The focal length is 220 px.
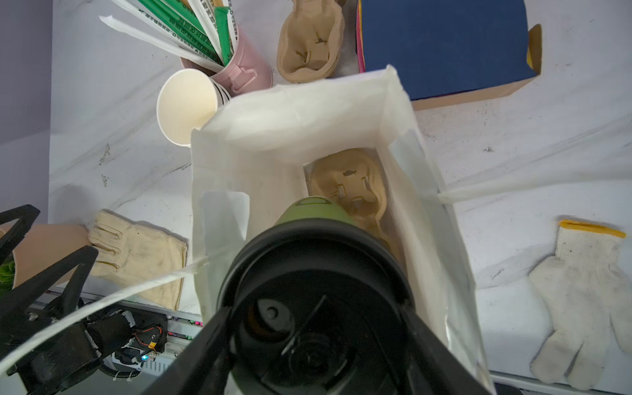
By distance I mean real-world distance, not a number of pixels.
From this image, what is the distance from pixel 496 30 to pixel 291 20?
0.28 m

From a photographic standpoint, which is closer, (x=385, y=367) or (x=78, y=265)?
(x=385, y=367)

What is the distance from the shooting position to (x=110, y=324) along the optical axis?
0.42 meters

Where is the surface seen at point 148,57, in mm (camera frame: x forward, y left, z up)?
(461, 341, 264)

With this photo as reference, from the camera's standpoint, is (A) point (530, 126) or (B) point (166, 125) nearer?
(B) point (166, 125)

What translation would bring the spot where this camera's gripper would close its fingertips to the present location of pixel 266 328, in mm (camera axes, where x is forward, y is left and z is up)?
(-19, 16, 7)

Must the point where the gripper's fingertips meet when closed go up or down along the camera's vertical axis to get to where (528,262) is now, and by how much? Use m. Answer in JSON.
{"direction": "down", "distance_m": 0.041}

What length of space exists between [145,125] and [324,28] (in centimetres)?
40.1

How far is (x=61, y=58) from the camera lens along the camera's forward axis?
20.38 inches

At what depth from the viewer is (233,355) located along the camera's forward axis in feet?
0.25

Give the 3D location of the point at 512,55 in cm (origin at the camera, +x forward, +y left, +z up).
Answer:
(27.6, -25.0, 16.0)

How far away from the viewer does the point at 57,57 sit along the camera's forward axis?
0.52 m

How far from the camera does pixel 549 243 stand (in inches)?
12.14

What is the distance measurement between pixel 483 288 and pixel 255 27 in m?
0.55

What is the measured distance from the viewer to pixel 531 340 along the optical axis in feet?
1.02

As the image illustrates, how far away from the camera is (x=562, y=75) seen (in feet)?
1.00

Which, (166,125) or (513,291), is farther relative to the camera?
(513,291)

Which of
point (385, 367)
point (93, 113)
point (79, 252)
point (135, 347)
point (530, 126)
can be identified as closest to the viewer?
point (385, 367)

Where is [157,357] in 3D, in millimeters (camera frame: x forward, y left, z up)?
(455, 318, -316)

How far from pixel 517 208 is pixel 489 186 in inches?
1.81

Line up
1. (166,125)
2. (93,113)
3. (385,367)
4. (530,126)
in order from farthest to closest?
1. (93,113)
2. (530,126)
3. (166,125)
4. (385,367)

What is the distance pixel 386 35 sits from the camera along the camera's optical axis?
0.30 metres

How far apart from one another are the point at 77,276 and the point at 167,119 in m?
0.19

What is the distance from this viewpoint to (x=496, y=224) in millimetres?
322

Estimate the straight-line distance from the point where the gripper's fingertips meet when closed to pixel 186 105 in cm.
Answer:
31.7

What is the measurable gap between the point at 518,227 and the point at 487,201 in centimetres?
5.2

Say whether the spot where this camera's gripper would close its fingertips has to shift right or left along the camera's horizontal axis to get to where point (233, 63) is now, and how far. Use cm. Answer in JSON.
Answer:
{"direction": "left", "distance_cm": 10.5}
